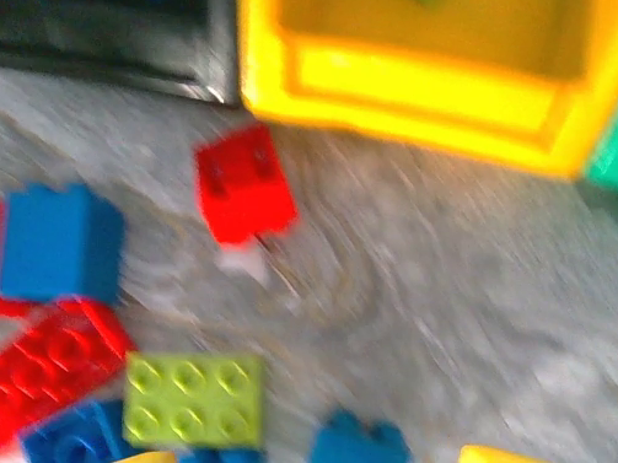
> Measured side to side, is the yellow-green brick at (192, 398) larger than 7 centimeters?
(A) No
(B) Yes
(A) No
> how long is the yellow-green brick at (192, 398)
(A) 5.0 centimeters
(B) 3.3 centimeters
(A) 5.0 centimeters
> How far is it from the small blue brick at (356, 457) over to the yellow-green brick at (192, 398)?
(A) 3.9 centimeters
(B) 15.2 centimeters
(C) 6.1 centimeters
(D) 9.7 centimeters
(C) 6.1 centimeters
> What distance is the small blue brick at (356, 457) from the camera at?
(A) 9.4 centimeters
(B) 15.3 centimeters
(B) 15.3 centimeters
